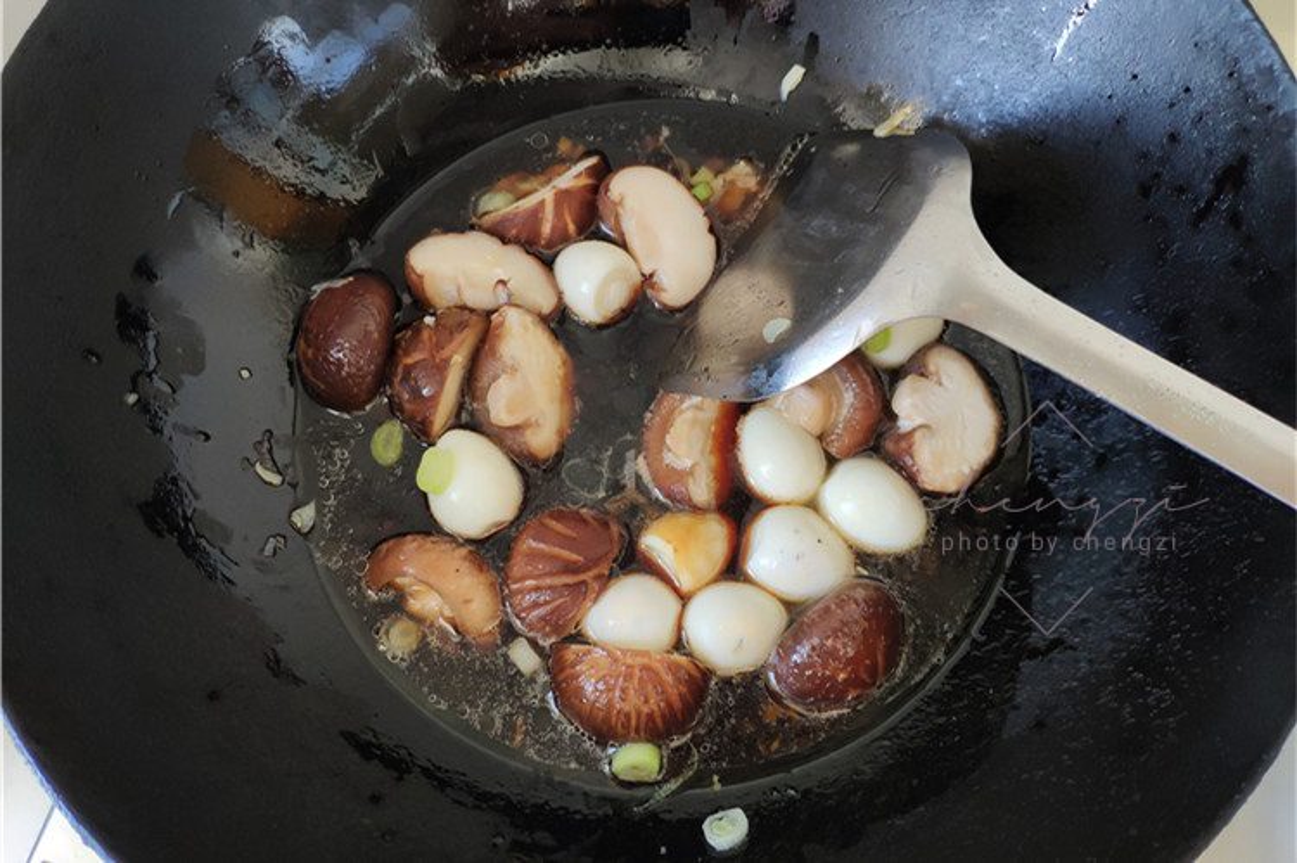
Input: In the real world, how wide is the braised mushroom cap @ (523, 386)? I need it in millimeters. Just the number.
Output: 28
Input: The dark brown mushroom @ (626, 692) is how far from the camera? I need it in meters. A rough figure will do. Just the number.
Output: 0.37
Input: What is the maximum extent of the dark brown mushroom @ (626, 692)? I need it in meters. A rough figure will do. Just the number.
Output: 0.04
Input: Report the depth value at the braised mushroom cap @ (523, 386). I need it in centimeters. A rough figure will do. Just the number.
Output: 38
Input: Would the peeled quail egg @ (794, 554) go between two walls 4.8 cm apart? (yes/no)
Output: Yes
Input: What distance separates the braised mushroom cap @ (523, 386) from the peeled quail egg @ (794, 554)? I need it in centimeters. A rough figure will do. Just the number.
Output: 9
